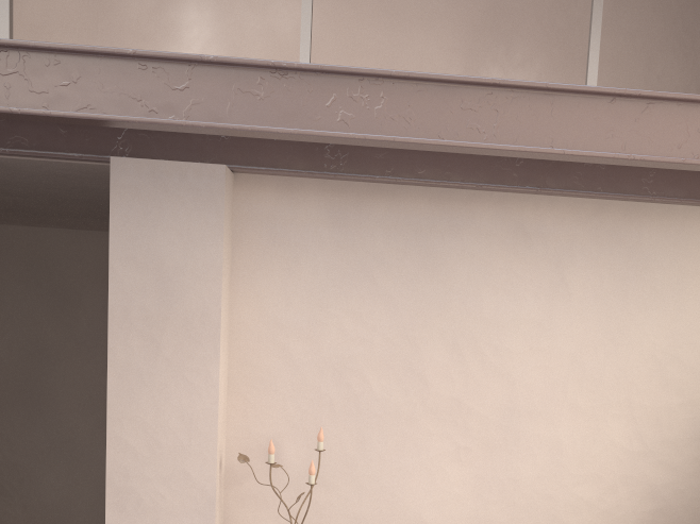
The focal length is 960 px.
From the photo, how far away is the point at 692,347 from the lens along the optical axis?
3678 mm

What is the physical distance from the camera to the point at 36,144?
3815 millimetres

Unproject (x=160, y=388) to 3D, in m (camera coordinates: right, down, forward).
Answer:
(-0.69, 0.46, 3.55)

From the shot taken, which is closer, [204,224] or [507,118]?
[507,118]

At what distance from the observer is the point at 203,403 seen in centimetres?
354

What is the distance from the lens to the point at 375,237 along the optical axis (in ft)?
12.3

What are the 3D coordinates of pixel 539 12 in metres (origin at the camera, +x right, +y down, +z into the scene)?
(1.05, -1.34, 5.66)

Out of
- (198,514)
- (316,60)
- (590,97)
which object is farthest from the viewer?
(316,60)

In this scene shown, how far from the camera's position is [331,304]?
3.74 m

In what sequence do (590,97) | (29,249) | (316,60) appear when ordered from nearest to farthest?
(590,97) < (316,60) < (29,249)

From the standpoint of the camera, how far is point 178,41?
225 inches

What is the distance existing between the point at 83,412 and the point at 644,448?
377 centimetres

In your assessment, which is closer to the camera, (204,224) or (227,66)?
(227,66)

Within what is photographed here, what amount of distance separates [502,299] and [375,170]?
26.5 inches

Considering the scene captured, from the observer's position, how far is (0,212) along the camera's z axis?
5.60 m

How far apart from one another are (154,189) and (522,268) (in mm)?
1366

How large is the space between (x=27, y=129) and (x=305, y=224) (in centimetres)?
105

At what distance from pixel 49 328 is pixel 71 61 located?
3.40 meters

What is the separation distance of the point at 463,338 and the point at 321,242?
64cm

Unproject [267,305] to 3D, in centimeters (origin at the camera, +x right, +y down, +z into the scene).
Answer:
(-31, 17, 375)

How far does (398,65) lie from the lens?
18.6 feet

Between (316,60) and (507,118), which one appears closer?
(507,118)

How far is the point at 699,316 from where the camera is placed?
3.69 m
